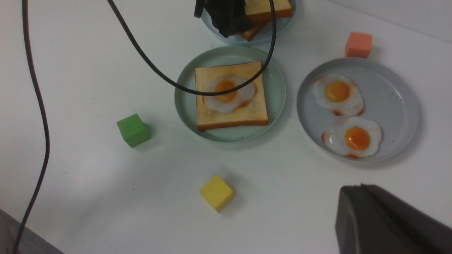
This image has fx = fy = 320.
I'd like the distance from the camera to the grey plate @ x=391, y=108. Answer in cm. 52.3 cm
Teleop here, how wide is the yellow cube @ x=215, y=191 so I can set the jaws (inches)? 1.6 in
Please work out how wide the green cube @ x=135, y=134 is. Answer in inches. 1.4 in
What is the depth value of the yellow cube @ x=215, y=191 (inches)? 17.7 in
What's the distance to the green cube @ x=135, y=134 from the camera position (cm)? 49.7 cm
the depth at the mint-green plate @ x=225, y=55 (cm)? 57.6 cm
